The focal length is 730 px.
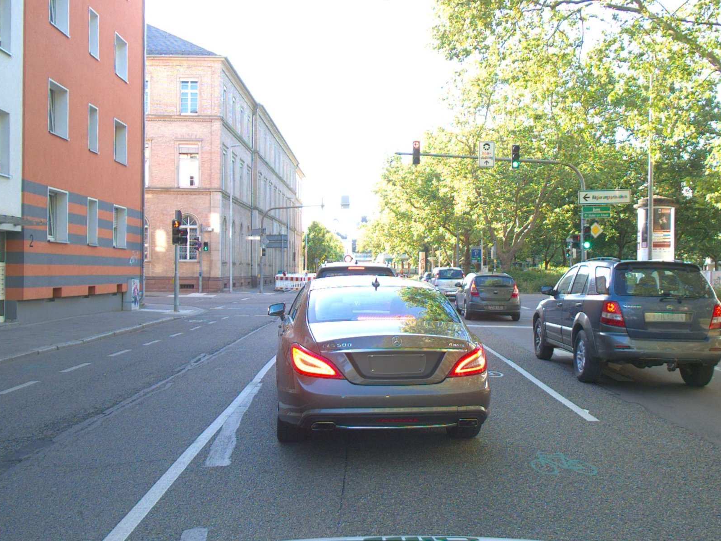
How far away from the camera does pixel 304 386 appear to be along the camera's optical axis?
5.70 m

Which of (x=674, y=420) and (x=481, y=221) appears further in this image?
(x=481, y=221)

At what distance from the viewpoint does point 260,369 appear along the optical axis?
37.2 feet

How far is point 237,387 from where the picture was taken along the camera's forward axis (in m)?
9.61

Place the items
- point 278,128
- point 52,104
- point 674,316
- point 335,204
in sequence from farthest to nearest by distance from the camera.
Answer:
point 278,128 → point 335,204 → point 52,104 → point 674,316

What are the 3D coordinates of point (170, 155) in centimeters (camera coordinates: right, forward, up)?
(-1155, 4449, 662)

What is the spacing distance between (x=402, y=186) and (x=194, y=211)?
1211 inches

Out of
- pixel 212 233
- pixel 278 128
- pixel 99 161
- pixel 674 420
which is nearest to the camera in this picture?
pixel 674 420

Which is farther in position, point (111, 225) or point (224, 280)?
point (224, 280)

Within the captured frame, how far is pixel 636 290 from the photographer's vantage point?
9.49 metres

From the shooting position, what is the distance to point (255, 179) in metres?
56.8

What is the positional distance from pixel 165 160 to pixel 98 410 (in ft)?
125

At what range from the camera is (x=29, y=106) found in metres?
18.3

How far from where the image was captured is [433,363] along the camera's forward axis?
18.4 ft

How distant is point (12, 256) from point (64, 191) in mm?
2873

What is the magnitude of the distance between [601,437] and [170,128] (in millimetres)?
41293

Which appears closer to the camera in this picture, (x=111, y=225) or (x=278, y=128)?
(x=111, y=225)

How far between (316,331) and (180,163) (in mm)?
40781

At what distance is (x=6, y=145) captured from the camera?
57.4 ft

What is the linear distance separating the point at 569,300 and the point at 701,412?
135 inches

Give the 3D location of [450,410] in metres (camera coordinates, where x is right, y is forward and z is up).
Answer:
(0.70, 5.64, -1.03)

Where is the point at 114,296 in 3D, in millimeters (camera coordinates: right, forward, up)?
(-8356, 25036, -842)

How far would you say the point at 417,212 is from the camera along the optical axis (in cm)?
7165
